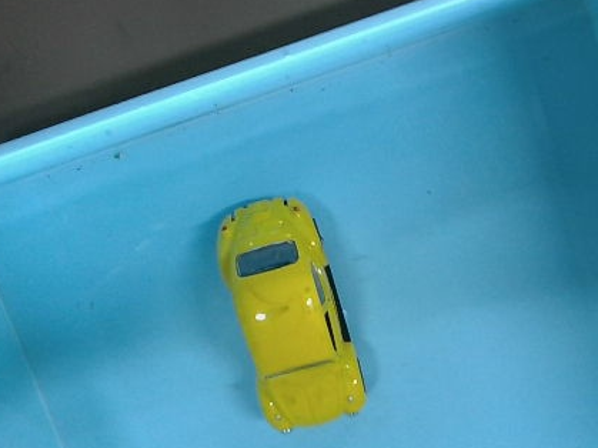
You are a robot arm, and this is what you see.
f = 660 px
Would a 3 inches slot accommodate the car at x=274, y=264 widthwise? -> Yes.
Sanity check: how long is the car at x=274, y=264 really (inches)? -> 4.2 inches, roughly.
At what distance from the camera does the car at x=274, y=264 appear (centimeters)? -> Roughly 28.7 centimeters.
